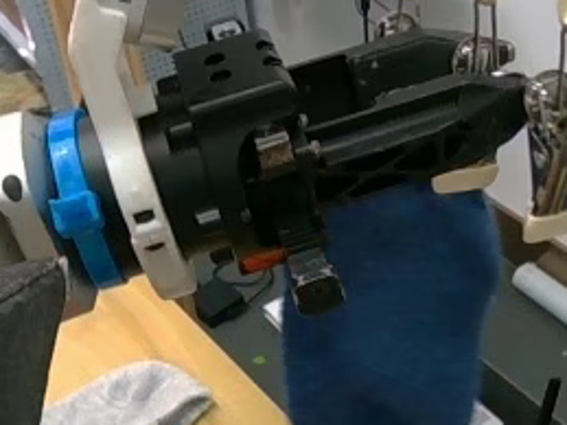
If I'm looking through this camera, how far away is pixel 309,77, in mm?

260 millimeters.

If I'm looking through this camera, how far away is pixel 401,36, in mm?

262 millimeters.

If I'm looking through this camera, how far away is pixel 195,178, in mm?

223 millimeters.

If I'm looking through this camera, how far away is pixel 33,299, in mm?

95 millimeters.

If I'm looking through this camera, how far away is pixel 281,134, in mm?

220 millimeters.

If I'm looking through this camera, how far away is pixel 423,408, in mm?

319 millimeters.

